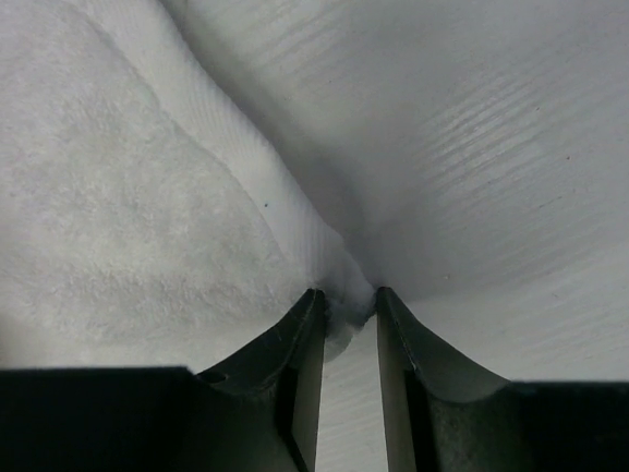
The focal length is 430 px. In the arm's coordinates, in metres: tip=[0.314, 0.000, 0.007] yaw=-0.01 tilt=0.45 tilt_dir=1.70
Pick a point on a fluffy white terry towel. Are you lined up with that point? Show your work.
Fluffy white terry towel: pixel (160, 237)
Going straight down, the gripper lands at: (350, 298)
Offset right in the picture ≈ -0.062 m
Offset up in the picture ≈ 0.023 m
Picture right, in the arm's axes = (cos(yaw), sin(yaw)) = (cos(-0.01), sin(-0.01)) = (1.000, -0.010)
Picture up, in the arm's axes = (-sin(yaw), cos(yaw)) = (0.010, 1.000)
Move = offset right × picture right + offset up × picture up = -0.062 × (1.000, -0.010) + 0.023 × (0.010, 1.000) = (-0.062, 0.024) m
New position = tip + move = (0.314, 0.000) + (-0.062, 0.024) = (0.252, 0.024) m
Length of the move = √((-0.062)² + 0.024²) = 0.066 m
Lined up (within 0.02 m)? 0.066 ≥ 0.02, so no
